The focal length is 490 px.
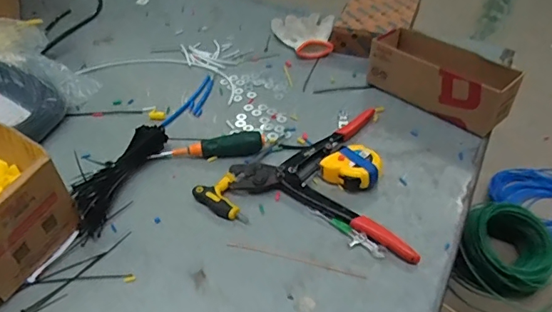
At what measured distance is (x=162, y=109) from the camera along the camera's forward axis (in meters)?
0.836

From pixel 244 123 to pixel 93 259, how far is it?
0.326 meters

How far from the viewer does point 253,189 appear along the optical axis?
0.662 meters

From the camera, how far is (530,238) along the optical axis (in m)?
1.140

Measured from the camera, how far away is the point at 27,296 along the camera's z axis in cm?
54.5

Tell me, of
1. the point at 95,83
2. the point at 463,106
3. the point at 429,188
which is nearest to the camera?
the point at 429,188

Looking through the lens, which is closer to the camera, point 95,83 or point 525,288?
point 95,83

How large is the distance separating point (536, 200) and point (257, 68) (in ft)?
2.920

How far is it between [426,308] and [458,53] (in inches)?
18.53

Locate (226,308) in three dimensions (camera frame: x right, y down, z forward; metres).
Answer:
(-0.054, 0.166, 0.529)

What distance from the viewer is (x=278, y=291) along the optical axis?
0.543 meters

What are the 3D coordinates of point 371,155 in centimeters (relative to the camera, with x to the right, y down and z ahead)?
(13.2, -0.1, 67.8)

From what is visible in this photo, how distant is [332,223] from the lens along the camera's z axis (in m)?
0.624

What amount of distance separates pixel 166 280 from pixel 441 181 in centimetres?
39.9

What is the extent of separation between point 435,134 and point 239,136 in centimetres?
31.0

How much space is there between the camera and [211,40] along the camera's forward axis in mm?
1016

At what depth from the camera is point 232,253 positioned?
58.4 centimetres

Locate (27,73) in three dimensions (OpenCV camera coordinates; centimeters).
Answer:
(-41.0, -13.5, 79.8)

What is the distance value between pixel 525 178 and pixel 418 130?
743 millimetres

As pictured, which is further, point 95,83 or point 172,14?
point 172,14

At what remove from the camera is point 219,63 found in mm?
946

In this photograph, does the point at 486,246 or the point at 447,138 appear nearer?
the point at 447,138

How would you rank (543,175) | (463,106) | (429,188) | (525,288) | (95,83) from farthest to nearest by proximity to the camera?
(543,175) > (525,288) > (95,83) > (463,106) > (429,188)
